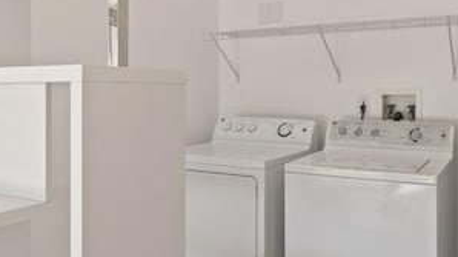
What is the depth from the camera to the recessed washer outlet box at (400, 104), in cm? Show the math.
Edge pixels: (376, 105), (422, 105)
Physical span across the view ≈ 25.1 cm
Span in pixels = 422 − 376 = 46 px
Focal length ≈ 450 px
Depth = focal length × physical span ÷ span in pixels = 450 × 25.1 ÷ 46 = 245.5 cm
